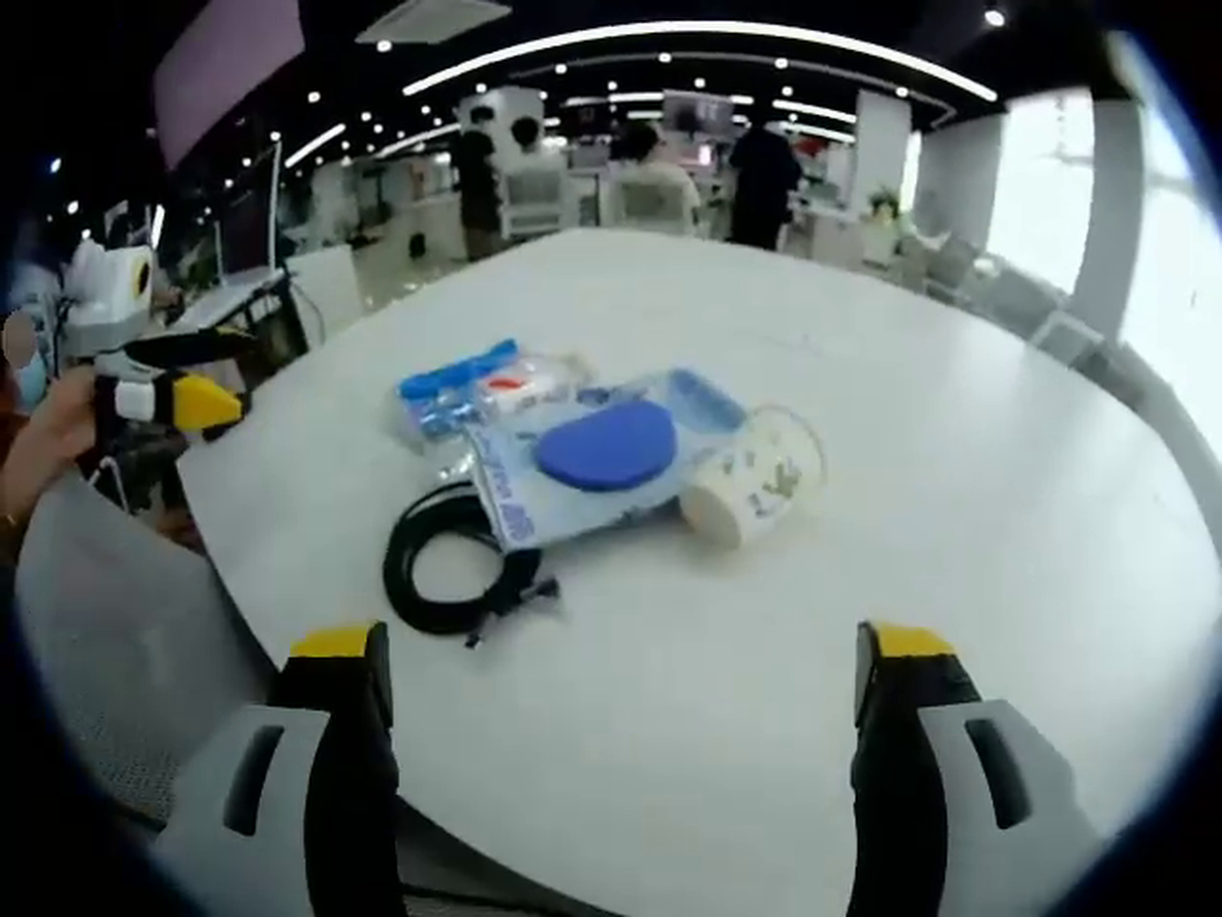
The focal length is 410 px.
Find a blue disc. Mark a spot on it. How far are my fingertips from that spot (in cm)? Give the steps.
Where the fingertips would meet: pixel (652, 617), depth ≈ 12.8 cm
Blue disc: pixel (608, 449), depth ≈ 28.0 cm
Forward = object depth − fingertip depth = 28.0 − 12.8 = 15.2 cm
Right of the fingertips ≈ -1.9 cm
Down from the fingertips ≈ -5.7 cm
Distance = √(forward² + right² + down²) = √(15.2² + (-1.9)² + (-5.7)²) = 16.3 cm
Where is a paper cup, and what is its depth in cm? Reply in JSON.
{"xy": [739, 491], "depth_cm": 21.4}
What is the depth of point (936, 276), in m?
1.887
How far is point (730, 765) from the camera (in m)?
0.144
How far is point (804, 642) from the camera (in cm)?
19.2
